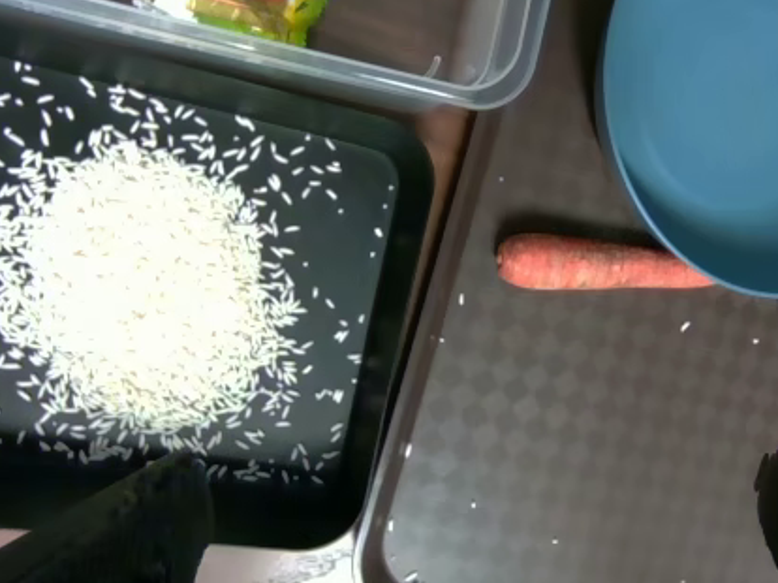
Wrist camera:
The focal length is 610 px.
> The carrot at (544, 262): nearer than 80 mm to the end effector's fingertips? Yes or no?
No
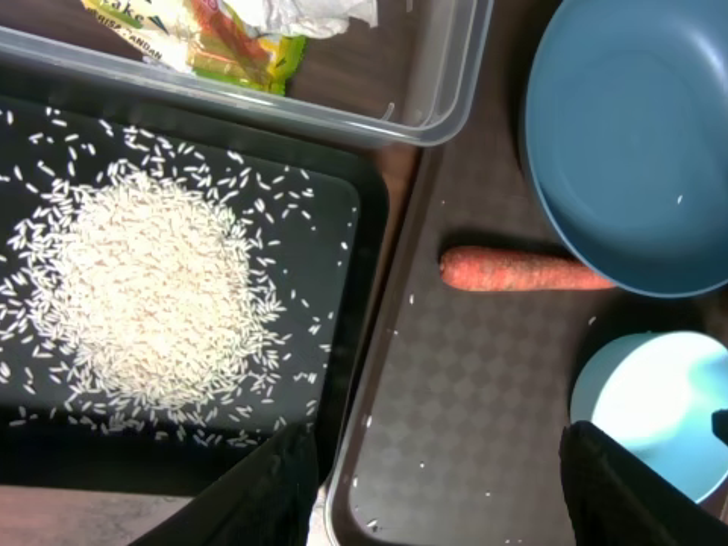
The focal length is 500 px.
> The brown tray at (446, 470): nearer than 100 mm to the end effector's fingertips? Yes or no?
No
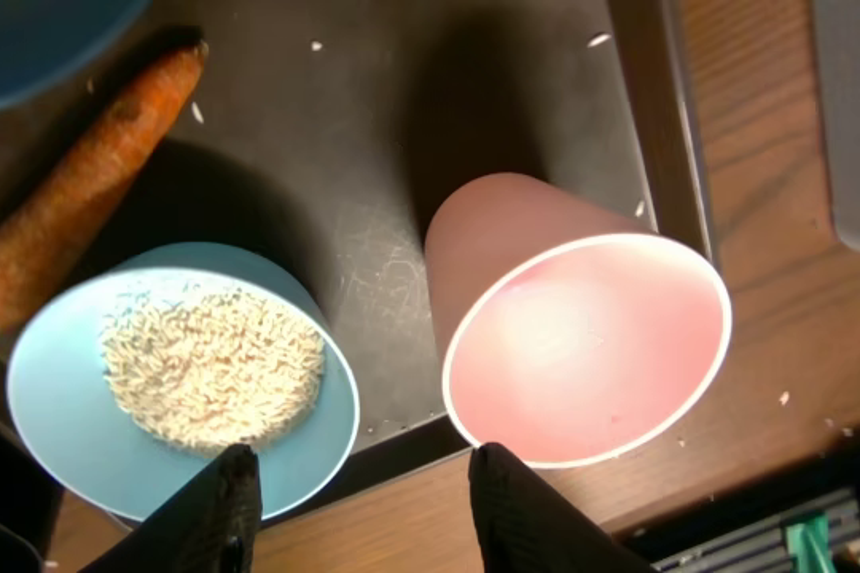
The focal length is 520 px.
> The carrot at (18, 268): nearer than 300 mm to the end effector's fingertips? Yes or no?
Yes
